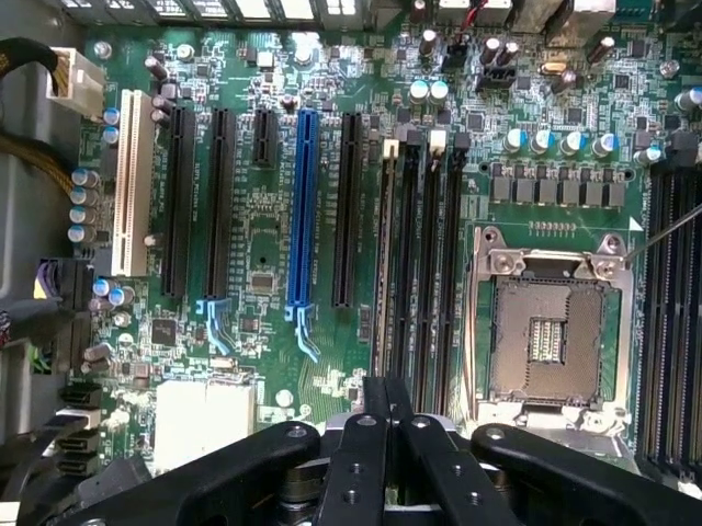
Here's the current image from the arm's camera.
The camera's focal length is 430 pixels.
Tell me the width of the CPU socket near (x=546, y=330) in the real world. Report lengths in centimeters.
4.8 cm.

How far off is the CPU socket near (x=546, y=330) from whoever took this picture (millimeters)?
200 mm.

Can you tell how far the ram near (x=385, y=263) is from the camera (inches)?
8.0 in.

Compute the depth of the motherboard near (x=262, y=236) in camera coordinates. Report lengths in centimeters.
20.8 cm.

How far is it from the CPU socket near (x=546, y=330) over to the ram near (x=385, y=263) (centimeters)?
8.1 cm.

